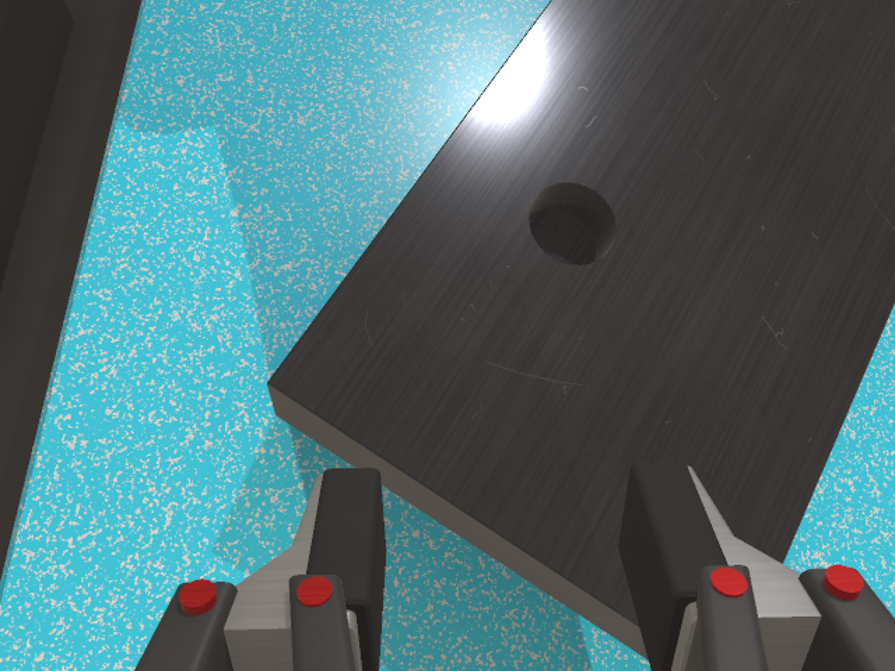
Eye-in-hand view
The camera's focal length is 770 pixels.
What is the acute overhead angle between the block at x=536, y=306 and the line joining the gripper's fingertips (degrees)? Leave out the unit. 57
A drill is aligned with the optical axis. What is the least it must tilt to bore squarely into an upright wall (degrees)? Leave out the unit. 71
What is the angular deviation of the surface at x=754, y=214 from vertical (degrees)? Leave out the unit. 90
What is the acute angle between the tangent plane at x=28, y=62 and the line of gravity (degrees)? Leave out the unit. 0
